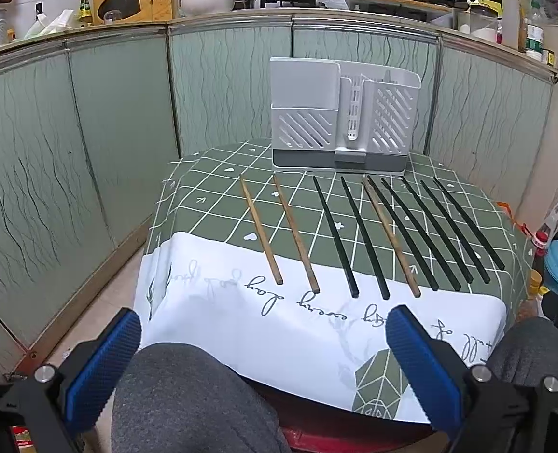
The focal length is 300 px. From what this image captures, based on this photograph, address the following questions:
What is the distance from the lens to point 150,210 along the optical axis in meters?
1.01

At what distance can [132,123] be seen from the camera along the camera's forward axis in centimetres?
81.3

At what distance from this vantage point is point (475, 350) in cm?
22.0

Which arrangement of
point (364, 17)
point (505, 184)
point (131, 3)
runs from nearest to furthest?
point (364, 17) < point (505, 184) < point (131, 3)

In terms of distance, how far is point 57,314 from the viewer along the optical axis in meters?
0.62

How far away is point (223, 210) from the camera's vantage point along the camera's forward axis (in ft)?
1.27

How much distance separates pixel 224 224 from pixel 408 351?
29.9cm

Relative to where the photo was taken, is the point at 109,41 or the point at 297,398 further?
the point at 109,41

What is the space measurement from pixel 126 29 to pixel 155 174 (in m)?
0.53

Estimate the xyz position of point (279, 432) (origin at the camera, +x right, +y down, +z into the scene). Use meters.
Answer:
(0.003, 0.182, 0.216)

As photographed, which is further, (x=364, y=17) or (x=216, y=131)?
(x=216, y=131)

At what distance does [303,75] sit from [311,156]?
131mm

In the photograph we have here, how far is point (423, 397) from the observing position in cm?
7.4

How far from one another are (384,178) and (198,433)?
0.45 meters

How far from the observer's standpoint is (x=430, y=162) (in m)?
0.56

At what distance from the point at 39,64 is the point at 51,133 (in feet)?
0.58

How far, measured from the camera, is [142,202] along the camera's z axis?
3.129 feet

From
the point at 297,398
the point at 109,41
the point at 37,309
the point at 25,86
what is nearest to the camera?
the point at 297,398

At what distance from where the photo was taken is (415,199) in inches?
16.77

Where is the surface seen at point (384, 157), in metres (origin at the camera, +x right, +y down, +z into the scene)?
(0.180, -0.116, 0.471)

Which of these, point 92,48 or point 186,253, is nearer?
point 186,253

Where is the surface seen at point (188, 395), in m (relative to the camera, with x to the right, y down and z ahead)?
(-0.065, 0.125, 0.186)

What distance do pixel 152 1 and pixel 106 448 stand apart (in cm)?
154.5
